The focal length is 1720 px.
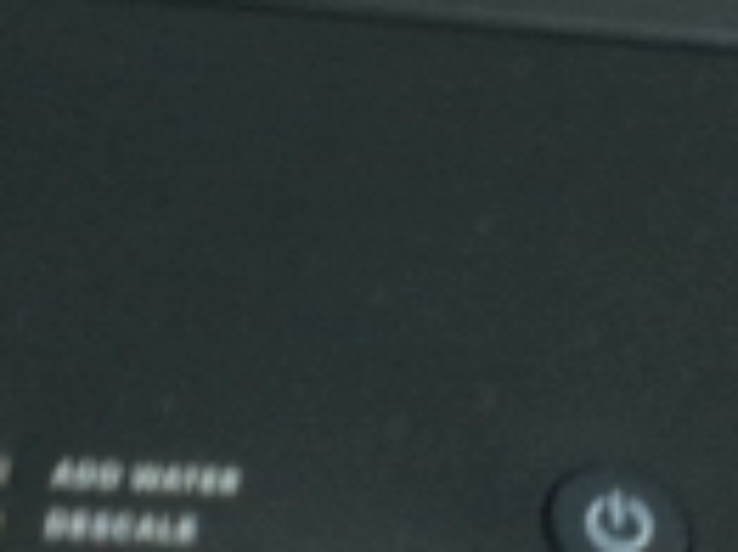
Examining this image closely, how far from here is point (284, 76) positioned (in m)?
0.175

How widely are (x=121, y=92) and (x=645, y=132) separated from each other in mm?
53

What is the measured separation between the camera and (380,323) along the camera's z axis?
0.503 ft

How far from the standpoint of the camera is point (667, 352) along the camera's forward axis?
6.13 inches

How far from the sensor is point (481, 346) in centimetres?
15.3

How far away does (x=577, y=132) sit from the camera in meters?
0.175

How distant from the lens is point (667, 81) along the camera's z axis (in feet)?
0.598

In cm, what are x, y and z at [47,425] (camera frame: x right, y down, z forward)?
(-2.6, 1.2, 14.2)

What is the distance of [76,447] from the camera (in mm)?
140

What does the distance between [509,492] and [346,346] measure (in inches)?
0.79

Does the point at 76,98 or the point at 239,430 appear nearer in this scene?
the point at 239,430

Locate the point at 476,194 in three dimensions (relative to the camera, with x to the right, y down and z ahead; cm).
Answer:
(1.0, -0.8, 16.7)

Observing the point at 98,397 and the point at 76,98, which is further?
the point at 76,98

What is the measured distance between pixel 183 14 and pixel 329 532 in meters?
0.066

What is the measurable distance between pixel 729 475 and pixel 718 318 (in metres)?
0.018

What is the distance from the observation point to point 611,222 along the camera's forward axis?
0.166 meters

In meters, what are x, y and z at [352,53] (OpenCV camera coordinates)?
(-0.002, -0.023, 0.179)

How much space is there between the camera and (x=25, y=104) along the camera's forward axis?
167 millimetres

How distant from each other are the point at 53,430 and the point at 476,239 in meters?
0.044

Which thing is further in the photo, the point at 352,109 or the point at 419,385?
the point at 352,109

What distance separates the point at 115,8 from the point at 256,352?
0.048 metres
